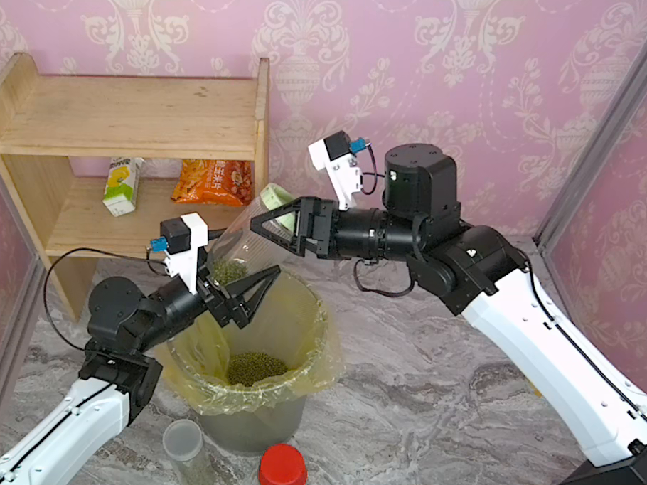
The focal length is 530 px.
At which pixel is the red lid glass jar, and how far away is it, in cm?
(283, 470), 76.1 cm
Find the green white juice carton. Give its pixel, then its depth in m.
(123, 174), 0.971 m
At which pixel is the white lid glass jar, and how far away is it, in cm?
(183, 438), 74.4 cm
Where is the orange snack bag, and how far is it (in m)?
(198, 181), 0.972 m
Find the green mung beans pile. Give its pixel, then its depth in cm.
(242, 368), 97.3 cm
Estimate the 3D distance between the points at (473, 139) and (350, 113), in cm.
26.0
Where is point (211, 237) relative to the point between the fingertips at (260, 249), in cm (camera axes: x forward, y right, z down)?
0.5, -6.4, -1.6
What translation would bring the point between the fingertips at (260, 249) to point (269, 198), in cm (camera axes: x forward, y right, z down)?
-6.6, 1.1, -5.5
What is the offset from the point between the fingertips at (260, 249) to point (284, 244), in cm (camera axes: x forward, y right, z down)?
-9.3, 2.7, 0.2
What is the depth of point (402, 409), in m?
0.96
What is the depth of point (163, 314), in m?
0.64
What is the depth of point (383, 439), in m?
0.93
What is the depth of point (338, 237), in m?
0.60
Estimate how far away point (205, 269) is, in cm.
65.5
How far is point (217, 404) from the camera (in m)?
0.68
